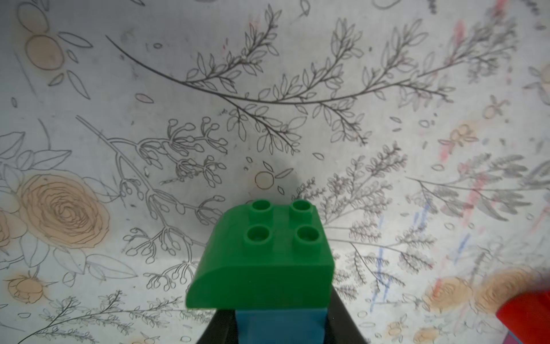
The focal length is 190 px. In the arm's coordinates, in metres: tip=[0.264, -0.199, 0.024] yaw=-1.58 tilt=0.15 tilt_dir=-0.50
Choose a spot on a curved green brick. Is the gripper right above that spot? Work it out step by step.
Curved green brick: at (261, 255)
Where the gripper would land: (276, 259)
Error right in the picture ~ -0.007 m
Error up in the picture ~ 0.037 m
Picture right, in the arm's axes = (cos(yaw), sin(yaw)) = (cos(-1.58), sin(-1.58)) = (-0.009, -1.000)
Picture up, in the arm's axes = (-sin(yaw), cos(yaw)) = (1.000, -0.009)
Move = error right * picture right + error up * picture up = -0.007 * (-0.009, -1.000) + 0.037 * (1.000, -0.009) = (0.037, 0.007) m
Goal = tip + move = (0.264, -0.199) + (0.037, 0.007) = (0.301, -0.192) m
Distance to move = sqrt(0.037**2 + 0.007**2) = 0.038 m
Lined up (within 0.02 m)? 0.038 >= 0.02, so no
